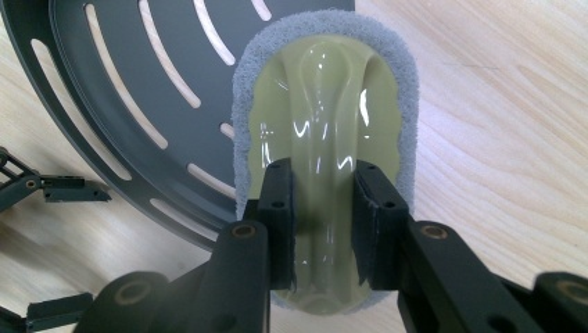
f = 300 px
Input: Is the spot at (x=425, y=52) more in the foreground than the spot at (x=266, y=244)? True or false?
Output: False
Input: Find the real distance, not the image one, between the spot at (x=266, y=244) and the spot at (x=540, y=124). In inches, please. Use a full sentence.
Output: Taking depth into account, the spot at (x=266, y=244) and the spot at (x=540, y=124) are 9.5 inches apart.
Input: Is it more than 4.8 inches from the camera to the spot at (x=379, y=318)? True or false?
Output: True
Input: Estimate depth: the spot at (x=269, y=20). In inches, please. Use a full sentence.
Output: The spot at (x=269, y=20) appears at a camera distance of 8.4 inches.
